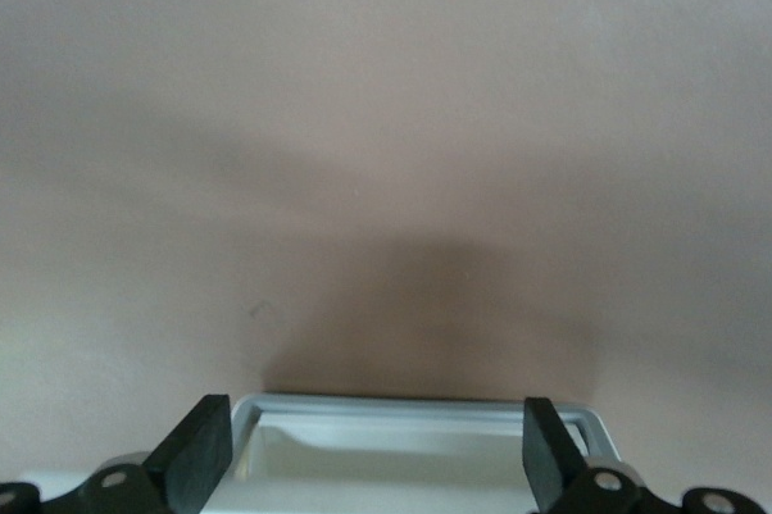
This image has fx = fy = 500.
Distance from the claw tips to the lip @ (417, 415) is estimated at 23 centimetres.
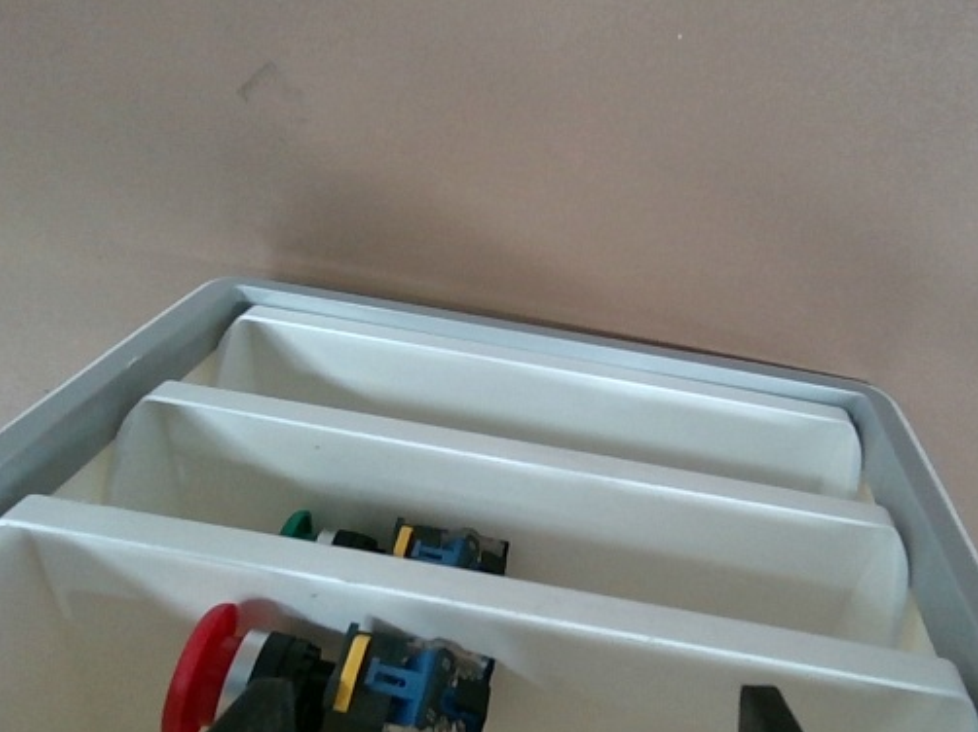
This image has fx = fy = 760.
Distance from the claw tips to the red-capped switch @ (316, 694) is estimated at 6 centimetres.
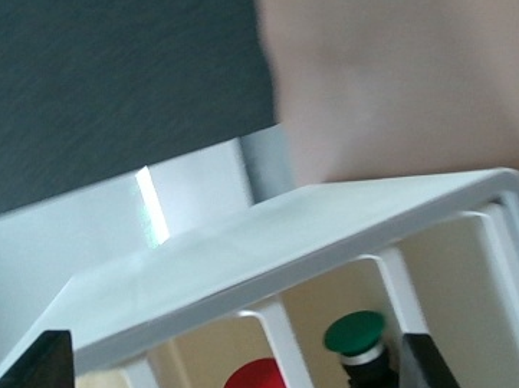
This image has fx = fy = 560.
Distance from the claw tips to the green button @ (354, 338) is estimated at 18 centimetres.
